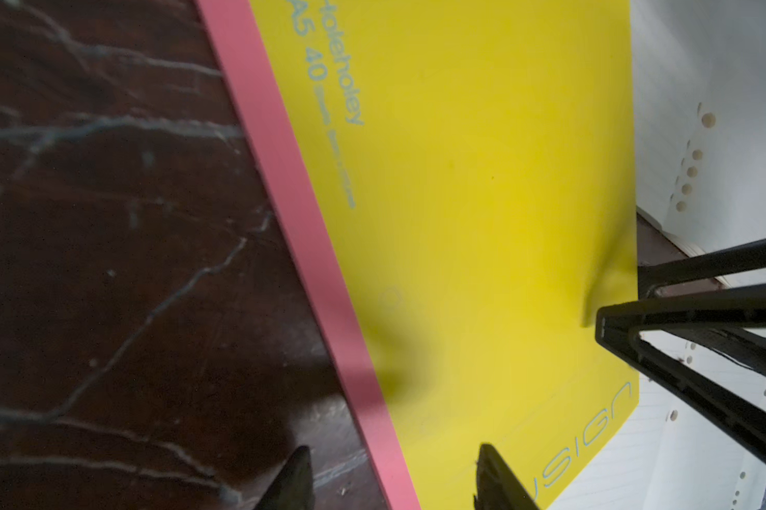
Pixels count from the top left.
To bring the jaws onto the yellow notebook cover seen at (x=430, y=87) vertically in the wrist view, the gripper should travel 8cm up.
In the gripper's forward direction, the gap from the tips to the yellow notebook cover measures 5cm.
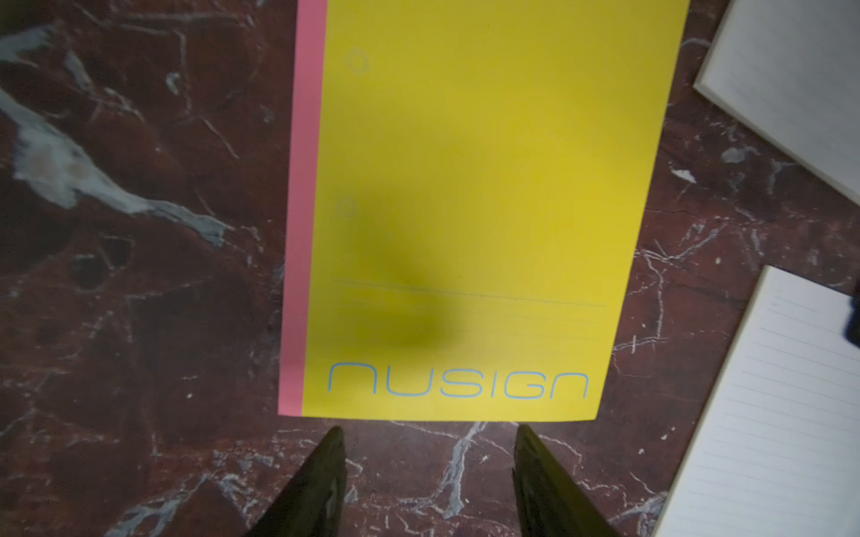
To bring the jaws onto the page seen at (x=780, y=71) vertically in the wrist view, the gripper should travel 10cm up.
In the gripper's forward direction, the gap from the tips to the notebook seen at (x=476, y=133) measures 7cm.
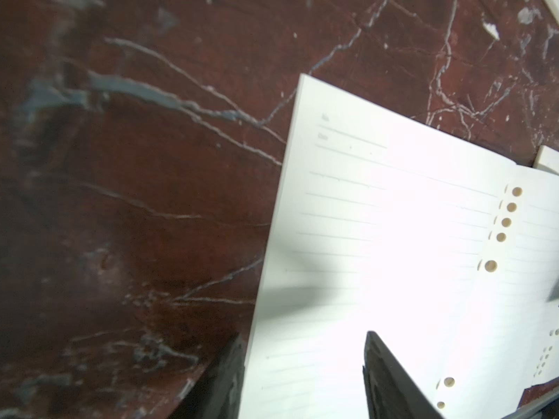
To bring the jaws onto the page seen at (x=388, y=199) vertically in the wrist view, the gripper should travel 4cm up.
In the gripper's forward direction, the gap from the tips to the page seen at (x=388, y=199) measures 4cm.
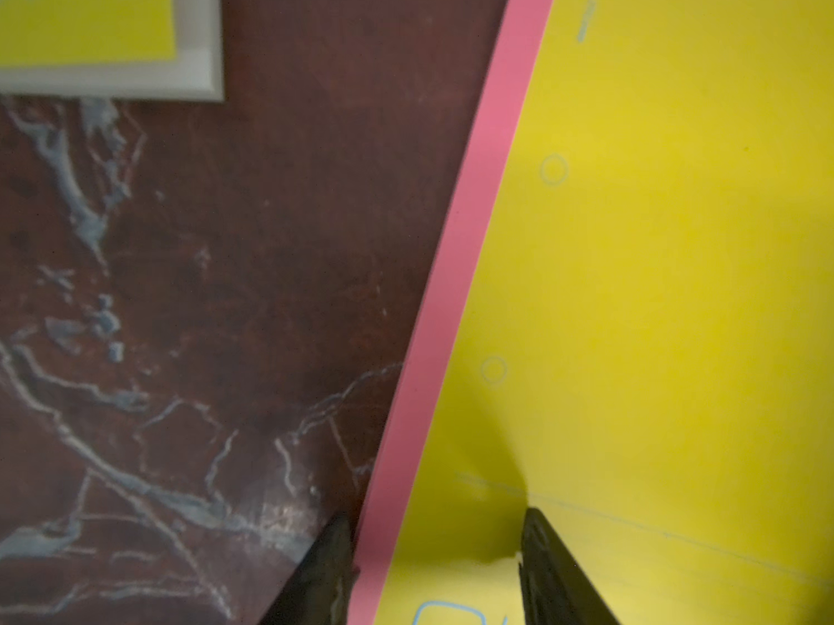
To bring the jaws onto the yellow notebook cover seen at (x=109, y=9) vertically in the wrist view, the gripper should travel 10cm up.
